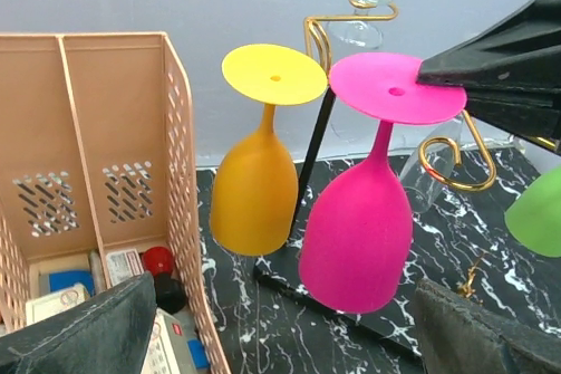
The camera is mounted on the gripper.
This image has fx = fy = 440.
Prompt: Lateral offset, tool tip to the peach slotted organiser at column 68, row 157? Report lengths in metres.
Response: Estimate: 0.209 m to the left.

Prompt: How deep is the peach slotted organiser at column 68, row 157 relative to the fingertips, in the gripper's pointing direction? Report lengths in metres.
Response: Approx. 0.239 m.

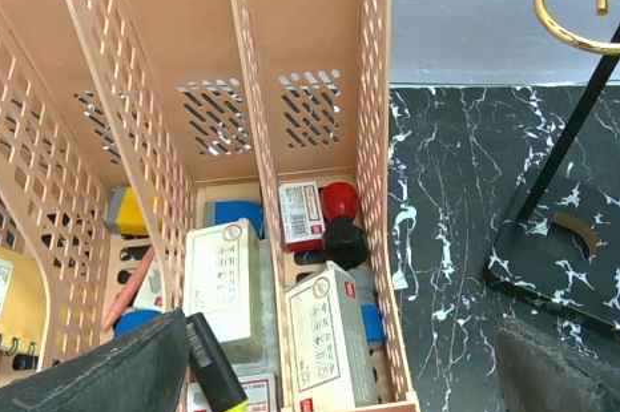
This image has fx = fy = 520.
Prompt: Lateral offset, tool tip to the organiser at column 190, row 73? Report lengths in metres.
Response: Estimate: 0.118 m to the left.

Prompt: How deep is the organiser at column 190, row 73 relative to the fingertips, in the gripper's pointing direction? Report lengths in metres.
Response: Approx. 0.284 m.

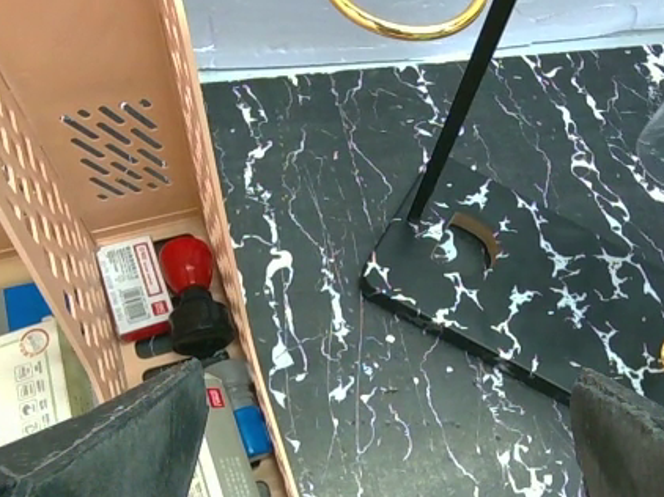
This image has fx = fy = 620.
Prompt: Lateral offset, tool tip to the organiser at column 55, row 143? Report lengths in metres.
Response: Estimate: 0.187 m to the left.

Prompt: How deep is the organiser at column 55, row 143 relative to the fingertips, in the gripper's pointing direction? Report lengths in metres.
Response: Approx. 0.205 m.

